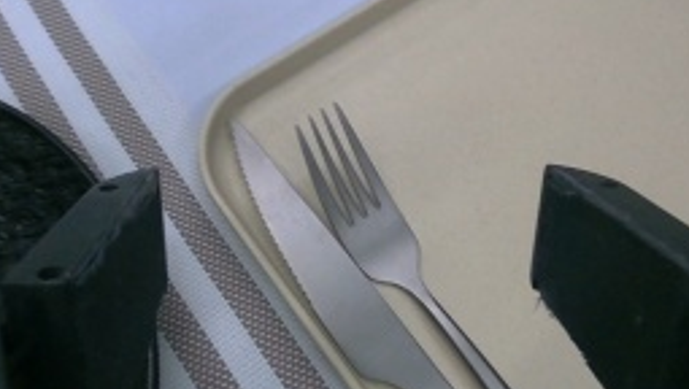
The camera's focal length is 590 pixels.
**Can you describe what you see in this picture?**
A metal knife and fork lie side by side on a beige tray, with a striped woven mat beside it, part of a round dark object at the left edge, and my dark gripper fingers on both sides.

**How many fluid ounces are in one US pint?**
There are 16 US fluid ounces in one US pint.

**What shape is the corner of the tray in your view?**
Rounded

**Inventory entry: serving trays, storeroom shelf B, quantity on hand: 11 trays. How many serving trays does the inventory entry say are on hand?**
The entry lists 11 serving trays on hand.

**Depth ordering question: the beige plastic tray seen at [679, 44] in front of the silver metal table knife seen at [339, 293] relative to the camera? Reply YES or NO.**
NO

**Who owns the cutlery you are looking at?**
I can't tell from the photo who owns it.

